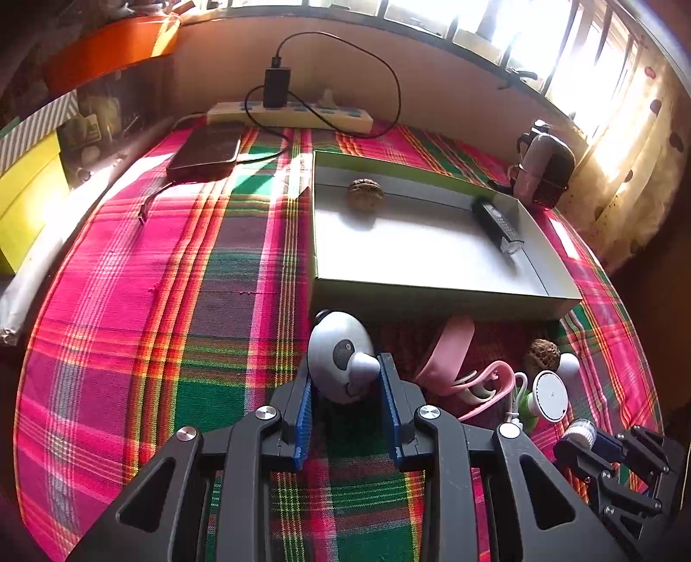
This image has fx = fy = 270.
Question: Has the surface at (408, 175) got more than 4 inches of space between it and the camera? (yes/no)
Answer: Yes

Question: Has the surface at (543, 265) got more than 20 inches of space between it and the camera? (yes/no)
Answer: No

Question: Has the surface at (144, 351) got more than 2.1 inches of space between it and the camera? (yes/no)
Answer: Yes

Question: Has the surface at (389, 212) got more than 4.4 inches of space between it and the camera? (yes/no)
Answer: Yes

Question: Has the surface at (220, 322) got more than 4.2 inches of space between it and the camera? (yes/no)
Answer: Yes

Question: Has the surface at (328, 357) got more than 2 inches of space between it and the camera? (yes/no)
Answer: Yes

